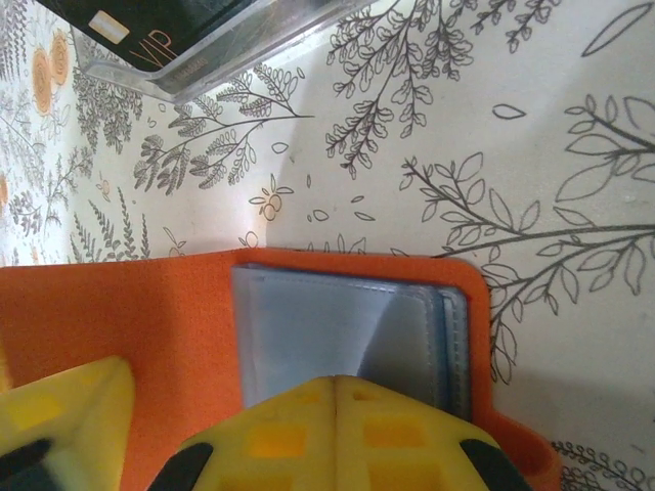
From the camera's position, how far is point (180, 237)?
15.4 centimetres

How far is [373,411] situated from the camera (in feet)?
0.238

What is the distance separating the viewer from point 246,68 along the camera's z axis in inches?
4.59

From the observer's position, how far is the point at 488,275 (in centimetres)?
7.6

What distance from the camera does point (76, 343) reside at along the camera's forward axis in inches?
4.58

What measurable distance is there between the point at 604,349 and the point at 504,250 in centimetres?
2.2

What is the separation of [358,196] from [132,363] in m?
0.084

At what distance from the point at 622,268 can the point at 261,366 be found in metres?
0.092

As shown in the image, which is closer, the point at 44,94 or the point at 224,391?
the point at 224,391

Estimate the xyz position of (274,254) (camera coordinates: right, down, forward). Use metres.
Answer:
(-0.016, 0.003, 0.115)

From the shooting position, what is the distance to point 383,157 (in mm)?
89

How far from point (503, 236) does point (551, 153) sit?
16mm

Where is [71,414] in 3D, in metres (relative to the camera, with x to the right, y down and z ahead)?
(-0.060, 0.040, 0.092)

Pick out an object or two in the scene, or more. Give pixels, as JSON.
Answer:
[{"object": "clear tray", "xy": [205, 63]}]

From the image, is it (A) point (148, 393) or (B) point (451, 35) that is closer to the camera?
(B) point (451, 35)

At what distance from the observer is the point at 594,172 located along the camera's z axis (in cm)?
6.3

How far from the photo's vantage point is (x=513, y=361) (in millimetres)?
75

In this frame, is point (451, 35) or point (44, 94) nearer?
point (451, 35)
